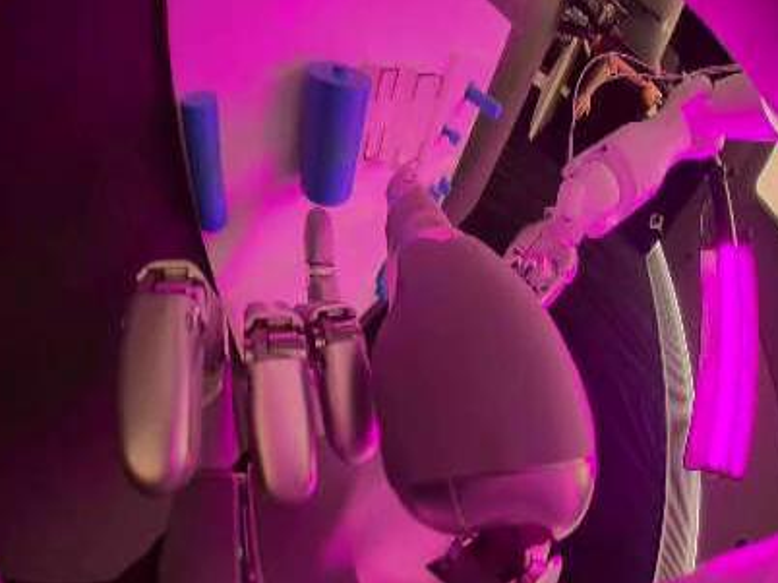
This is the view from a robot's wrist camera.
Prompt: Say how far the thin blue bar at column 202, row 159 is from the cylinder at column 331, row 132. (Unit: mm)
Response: Somewhere around 60 mm.

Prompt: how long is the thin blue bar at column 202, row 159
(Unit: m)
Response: About 0.052 m.

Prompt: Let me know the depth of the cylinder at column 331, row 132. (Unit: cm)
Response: I'd estimate 11.8 cm.

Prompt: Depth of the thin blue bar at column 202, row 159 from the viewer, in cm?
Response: I'd estimate 8.5 cm.

